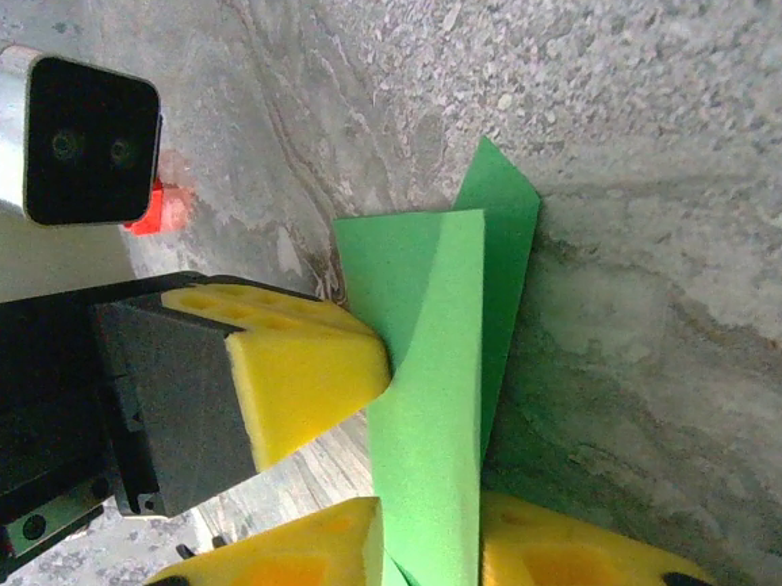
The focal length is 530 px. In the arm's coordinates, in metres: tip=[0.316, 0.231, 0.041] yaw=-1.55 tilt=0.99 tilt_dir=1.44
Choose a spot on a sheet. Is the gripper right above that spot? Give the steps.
Sheet: pixel (439, 345)
Going straight down, the gripper lands at: (531, 469)
Gap right in the image ~ -0.024 m
Gap up in the image ~ 0.020 m
Image right, in the arm's axes = (cos(yaw), sin(yaw)) = (cos(-1.55), sin(-1.55)) = (0.021, -1.000)
Image up, in the arm's axes = (-sin(yaw), cos(yaw)) = (1.000, 0.021)
Move = gap right * image right + gap up * image up = -0.024 * (0.021, -1.000) + 0.020 * (1.000, 0.021) = (0.019, 0.024) m
New position = tip + move = (0.316, 0.231) + (0.019, 0.024) = (0.335, 0.255) m
Distance to move = sqrt(0.019**2 + 0.024**2) = 0.031 m
Lined up (within 0.02 m)? 0.031 >= 0.02, so no
